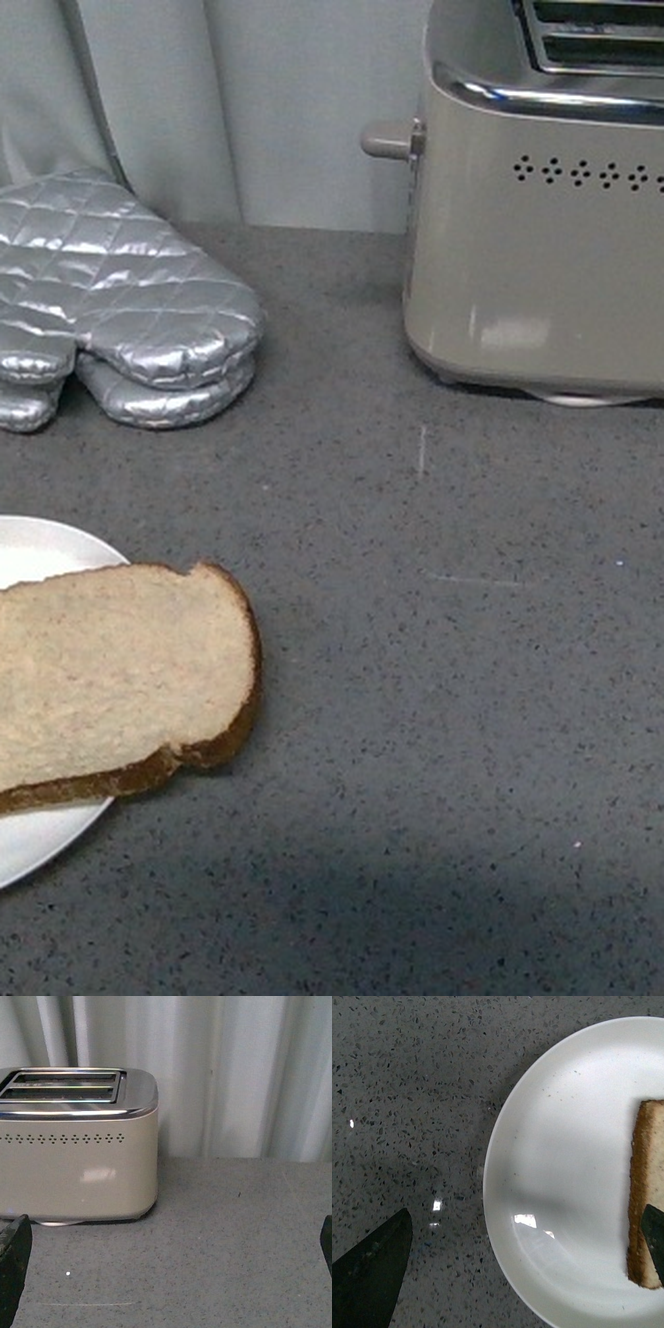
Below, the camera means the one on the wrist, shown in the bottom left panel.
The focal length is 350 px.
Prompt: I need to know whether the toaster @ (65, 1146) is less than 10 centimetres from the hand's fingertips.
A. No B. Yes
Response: A.

